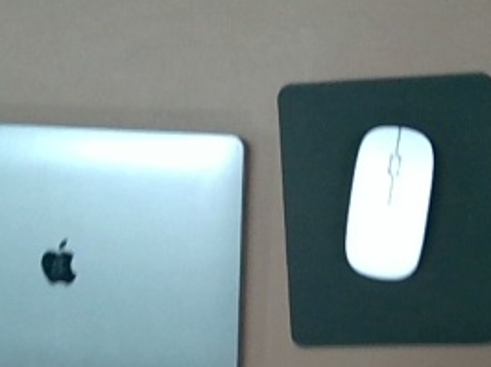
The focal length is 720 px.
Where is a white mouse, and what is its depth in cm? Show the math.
Position in the image: (395, 155)
Edge pixels: (380, 280), (399, 126)
Apparent span = √((399 - 380)² + (280 - 126)²) = 155 px
Actual span ≈ 11.7 cm
Distance = focal length · actual span / apparent span = 720 · 11.7 / 155 = 54.3 cm
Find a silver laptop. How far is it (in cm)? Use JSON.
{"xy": [63, 255], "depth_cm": 57.8}
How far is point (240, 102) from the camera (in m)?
0.554
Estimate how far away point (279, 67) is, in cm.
54.7
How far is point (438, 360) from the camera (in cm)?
56.6
